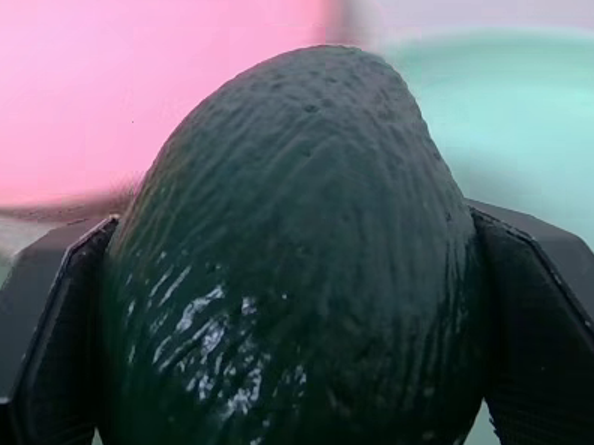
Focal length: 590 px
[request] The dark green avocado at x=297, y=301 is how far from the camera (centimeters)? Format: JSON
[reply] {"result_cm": 6}
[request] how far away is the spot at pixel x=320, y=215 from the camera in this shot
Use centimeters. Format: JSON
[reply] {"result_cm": 7}
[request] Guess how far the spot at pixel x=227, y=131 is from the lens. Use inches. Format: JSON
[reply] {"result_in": 3}
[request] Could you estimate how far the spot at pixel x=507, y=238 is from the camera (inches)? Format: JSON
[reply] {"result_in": 3}
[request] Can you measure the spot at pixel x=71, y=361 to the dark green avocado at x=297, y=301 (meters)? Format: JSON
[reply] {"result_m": 0.03}
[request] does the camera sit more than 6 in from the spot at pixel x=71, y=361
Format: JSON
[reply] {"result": false}
